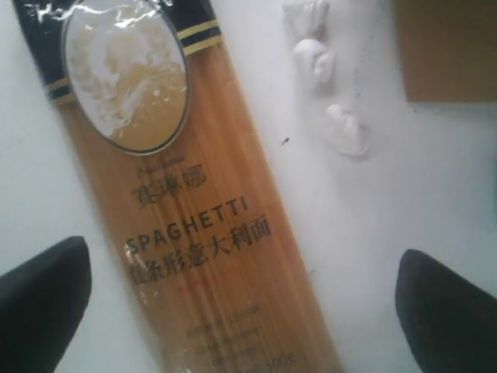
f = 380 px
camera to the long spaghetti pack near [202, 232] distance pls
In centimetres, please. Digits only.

17.7

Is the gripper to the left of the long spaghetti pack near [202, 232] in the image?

no

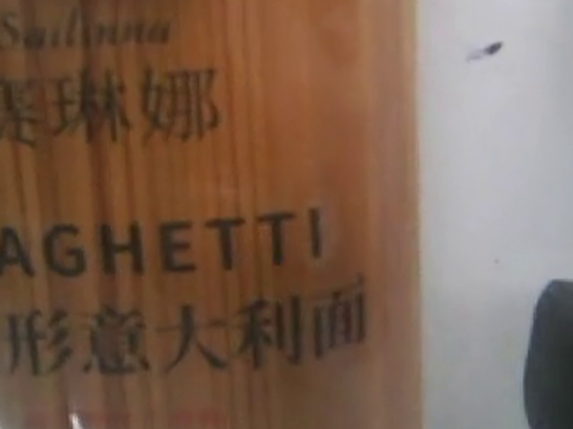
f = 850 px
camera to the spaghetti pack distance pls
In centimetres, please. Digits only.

11.2

